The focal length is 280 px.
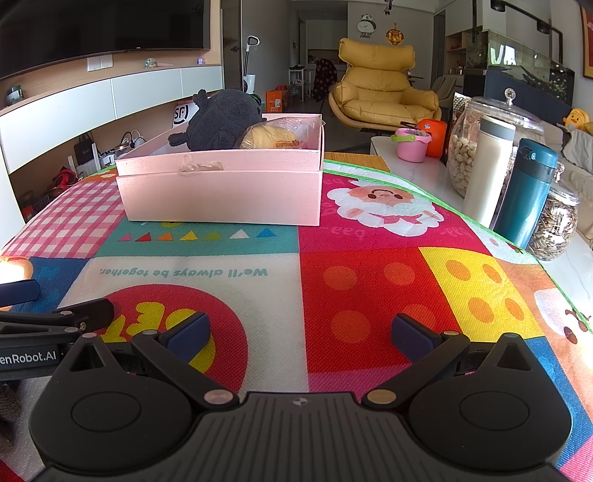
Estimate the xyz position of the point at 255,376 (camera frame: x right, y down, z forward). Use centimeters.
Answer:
(-2.2, 6.3, 12.6)

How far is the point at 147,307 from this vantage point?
0.160m

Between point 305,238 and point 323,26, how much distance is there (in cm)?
637.6

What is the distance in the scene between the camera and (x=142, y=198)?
9.11 inches

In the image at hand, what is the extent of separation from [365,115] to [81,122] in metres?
1.528

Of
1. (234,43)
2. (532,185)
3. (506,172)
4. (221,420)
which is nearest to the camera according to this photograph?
(221,420)

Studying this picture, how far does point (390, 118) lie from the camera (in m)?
1.522

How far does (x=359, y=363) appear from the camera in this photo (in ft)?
0.432

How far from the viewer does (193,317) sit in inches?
4.82

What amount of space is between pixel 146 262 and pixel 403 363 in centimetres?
19.6

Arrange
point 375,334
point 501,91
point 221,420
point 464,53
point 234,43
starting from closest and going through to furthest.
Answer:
point 221,420 → point 375,334 → point 501,91 → point 234,43 → point 464,53

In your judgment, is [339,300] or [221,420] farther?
[339,300]

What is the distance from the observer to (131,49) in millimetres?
923

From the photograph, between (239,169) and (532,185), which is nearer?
(239,169)

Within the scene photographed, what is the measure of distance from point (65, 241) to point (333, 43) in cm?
629.4

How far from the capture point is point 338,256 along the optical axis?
204 millimetres

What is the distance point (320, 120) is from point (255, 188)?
16.9 centimetres

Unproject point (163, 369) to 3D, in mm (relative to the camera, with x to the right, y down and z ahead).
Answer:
(-37, 33, 64)

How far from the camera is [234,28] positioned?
1.737m

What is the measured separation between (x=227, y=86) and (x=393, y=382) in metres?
2.418

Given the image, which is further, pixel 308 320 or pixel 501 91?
pixel 501 91

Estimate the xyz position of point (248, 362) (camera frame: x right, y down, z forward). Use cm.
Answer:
(-2.6, 5.8, 13.3)

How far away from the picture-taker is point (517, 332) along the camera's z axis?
14.5 cm
